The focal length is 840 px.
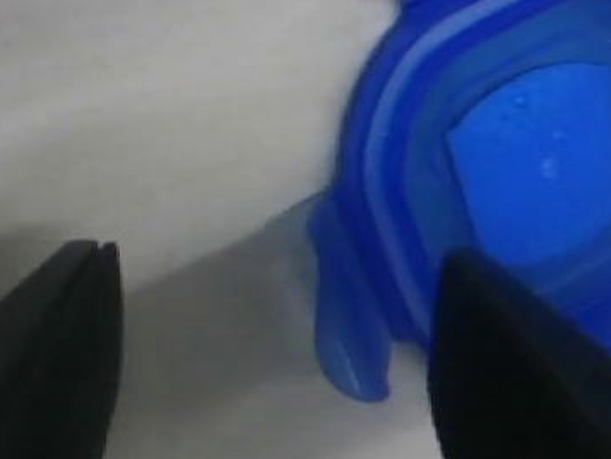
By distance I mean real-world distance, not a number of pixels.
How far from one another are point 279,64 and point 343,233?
0.033 m

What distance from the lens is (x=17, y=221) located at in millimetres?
141

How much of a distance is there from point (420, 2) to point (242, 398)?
0.264 feet

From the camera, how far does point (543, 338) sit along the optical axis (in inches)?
3.65

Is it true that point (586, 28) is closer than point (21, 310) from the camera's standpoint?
No

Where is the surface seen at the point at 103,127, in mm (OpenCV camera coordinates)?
(-34, -17, 140)

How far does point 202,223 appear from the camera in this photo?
0.150 metres

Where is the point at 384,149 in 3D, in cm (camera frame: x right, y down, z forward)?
(1.4, -1.4, 14.8)

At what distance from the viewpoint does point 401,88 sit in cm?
14.5

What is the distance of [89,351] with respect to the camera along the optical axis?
10.4 cm

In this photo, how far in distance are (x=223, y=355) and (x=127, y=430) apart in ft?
0.071

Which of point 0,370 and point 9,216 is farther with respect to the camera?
point 9,216

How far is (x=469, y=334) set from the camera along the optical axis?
4.16 inches

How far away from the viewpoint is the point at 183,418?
16.2 cm

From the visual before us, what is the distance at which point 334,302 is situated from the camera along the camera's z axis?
15.8cm

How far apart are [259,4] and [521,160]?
0.189 ft
